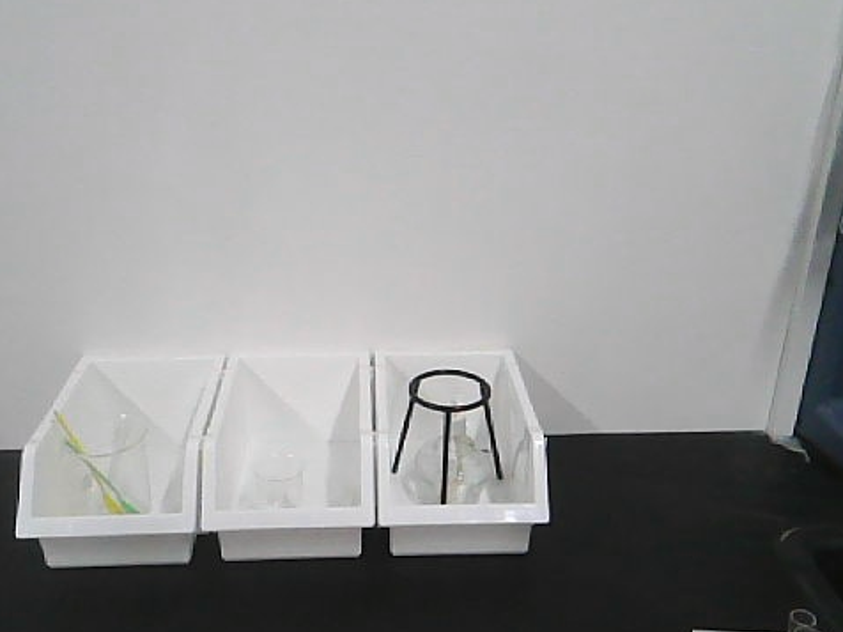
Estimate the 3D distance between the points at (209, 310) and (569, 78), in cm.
43.8
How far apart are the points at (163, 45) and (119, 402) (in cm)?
38.1
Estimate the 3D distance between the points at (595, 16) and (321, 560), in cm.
57.7
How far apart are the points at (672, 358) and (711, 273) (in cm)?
10.4
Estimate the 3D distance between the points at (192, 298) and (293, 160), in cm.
18.2
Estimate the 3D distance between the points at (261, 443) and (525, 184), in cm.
40.6
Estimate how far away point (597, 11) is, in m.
0.83
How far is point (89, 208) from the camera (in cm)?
88.4
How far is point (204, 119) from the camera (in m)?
0.85
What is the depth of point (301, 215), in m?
0.90
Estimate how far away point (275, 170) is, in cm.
87.8
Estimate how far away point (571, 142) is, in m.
0.88
